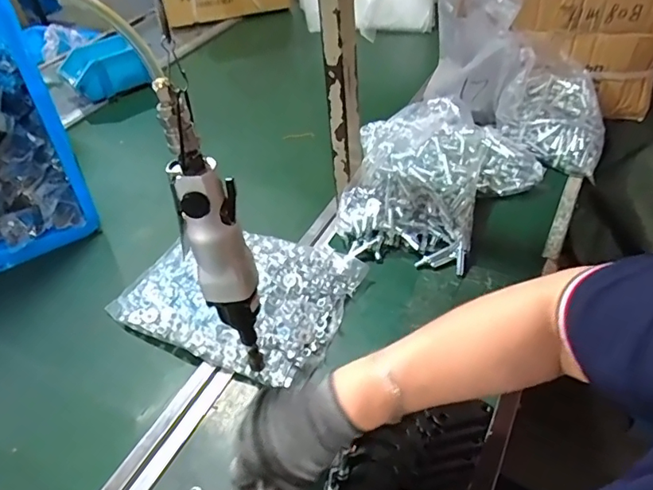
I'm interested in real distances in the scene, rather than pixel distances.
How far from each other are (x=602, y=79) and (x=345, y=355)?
0.637 meters

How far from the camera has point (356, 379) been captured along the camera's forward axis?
0.426m

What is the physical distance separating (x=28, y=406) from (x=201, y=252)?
31.2 centimetres

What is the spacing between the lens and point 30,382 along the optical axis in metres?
0.586

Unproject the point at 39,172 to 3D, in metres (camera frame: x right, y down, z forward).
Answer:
(-0.432, -0.109, 0.767)

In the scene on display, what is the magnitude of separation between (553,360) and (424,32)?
1026 millimetres

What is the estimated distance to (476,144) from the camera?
2.556ft

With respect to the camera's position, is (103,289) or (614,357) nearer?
(614,357)

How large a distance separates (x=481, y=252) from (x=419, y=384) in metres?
0.311

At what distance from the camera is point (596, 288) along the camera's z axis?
0.354 m

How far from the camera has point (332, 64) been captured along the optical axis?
22.99 inches

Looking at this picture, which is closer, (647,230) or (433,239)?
(433,239)

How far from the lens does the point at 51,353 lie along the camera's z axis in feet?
2.015

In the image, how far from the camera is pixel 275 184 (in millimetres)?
921

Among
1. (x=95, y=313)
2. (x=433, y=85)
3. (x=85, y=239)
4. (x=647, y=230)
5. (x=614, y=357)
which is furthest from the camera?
(x=647, y=230)

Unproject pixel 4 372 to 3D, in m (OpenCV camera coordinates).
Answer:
(-0.377, 0.149, 0.596)

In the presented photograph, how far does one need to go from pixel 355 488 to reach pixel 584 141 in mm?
613

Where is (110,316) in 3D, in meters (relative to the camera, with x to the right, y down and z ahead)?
(-0.274, 0.091, 0.648)

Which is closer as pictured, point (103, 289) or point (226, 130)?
point (103, 289)

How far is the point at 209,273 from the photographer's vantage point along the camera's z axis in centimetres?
44.3

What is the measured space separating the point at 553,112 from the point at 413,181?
0.285 meters

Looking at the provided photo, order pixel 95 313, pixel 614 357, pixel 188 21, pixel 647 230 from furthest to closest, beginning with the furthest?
1. pixel 188 21
2. pixel 647 230
3. pixel 95 313
4. pixel 614 357

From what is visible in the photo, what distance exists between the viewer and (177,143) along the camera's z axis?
382 mm
